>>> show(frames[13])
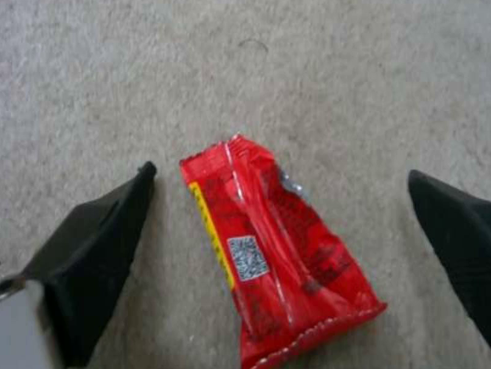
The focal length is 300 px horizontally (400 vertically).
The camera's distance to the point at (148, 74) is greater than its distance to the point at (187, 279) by 2.8 cm.
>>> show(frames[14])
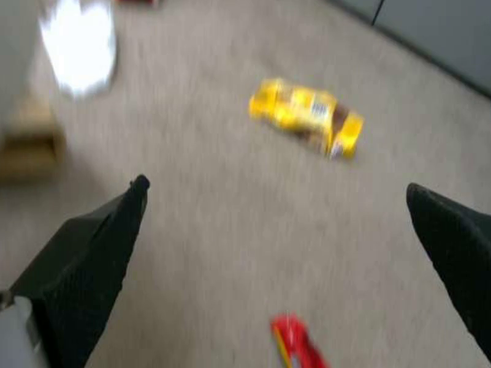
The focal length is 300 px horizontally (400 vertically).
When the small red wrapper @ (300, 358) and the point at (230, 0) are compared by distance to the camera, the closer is the small red wrapper @ (300, 358).
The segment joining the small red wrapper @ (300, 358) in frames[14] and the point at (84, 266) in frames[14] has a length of 23.4 cm.
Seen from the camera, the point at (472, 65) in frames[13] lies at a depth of 17.4 cm.
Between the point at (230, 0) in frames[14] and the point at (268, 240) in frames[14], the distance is 49.4 cm.
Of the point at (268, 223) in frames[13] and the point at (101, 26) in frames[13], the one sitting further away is the point at (101, 26) in frames[13].
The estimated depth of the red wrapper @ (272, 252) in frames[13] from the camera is 10.7 cm.
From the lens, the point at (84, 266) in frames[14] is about 8.4 cm away.
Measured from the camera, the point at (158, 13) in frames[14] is 55.2 cm away.
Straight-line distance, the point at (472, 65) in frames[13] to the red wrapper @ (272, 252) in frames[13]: 16.4 cm.
